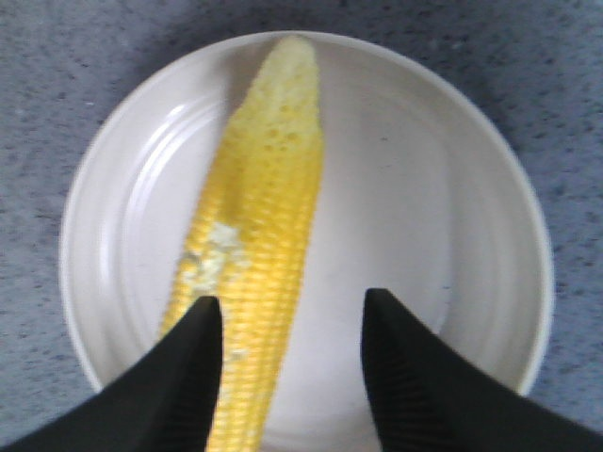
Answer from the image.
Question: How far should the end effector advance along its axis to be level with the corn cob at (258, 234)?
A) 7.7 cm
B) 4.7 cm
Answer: B

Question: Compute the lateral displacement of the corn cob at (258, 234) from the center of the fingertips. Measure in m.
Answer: 0.011 m left.

